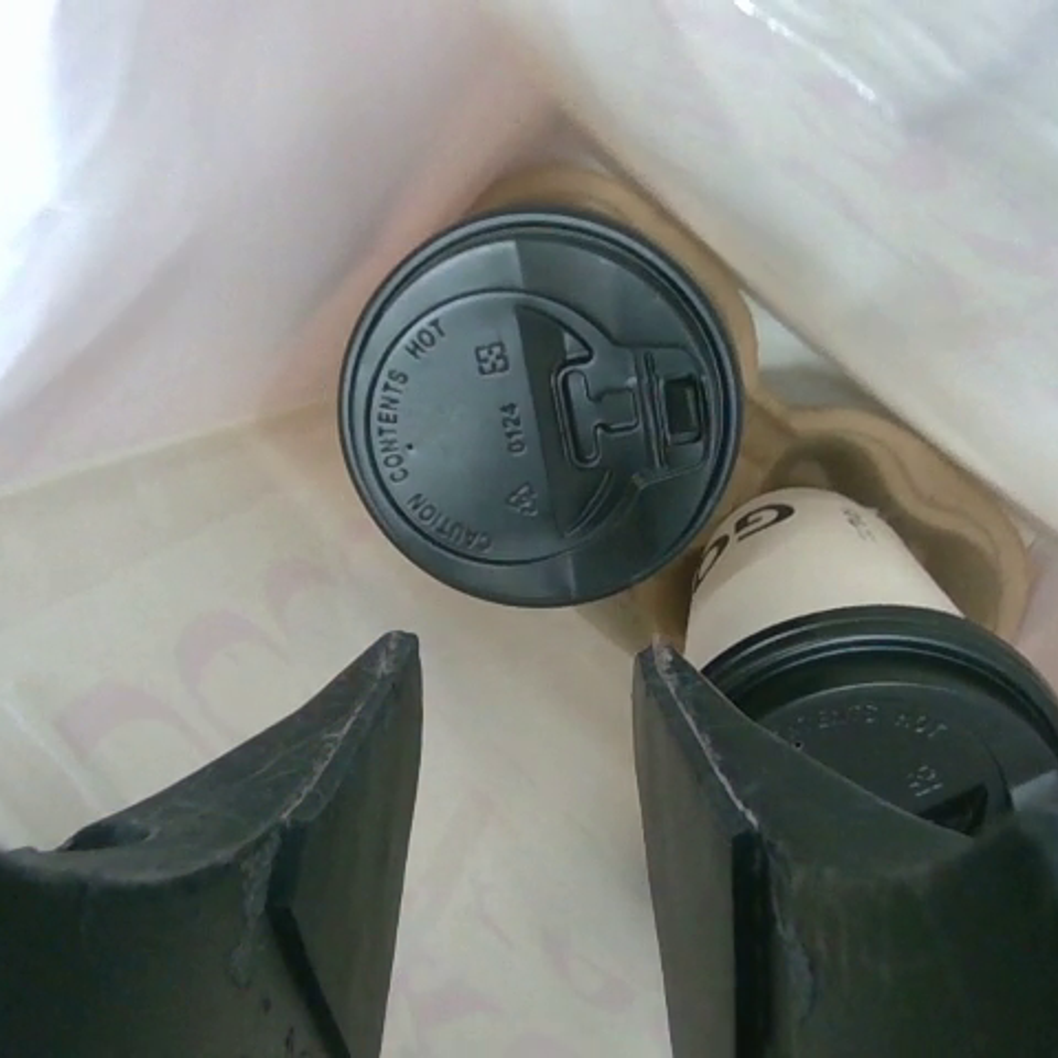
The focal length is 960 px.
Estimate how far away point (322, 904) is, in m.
0.080
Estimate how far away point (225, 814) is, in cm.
7.9
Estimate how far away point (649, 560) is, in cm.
20.6
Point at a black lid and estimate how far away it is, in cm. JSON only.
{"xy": [538, 373], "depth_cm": 19.1}
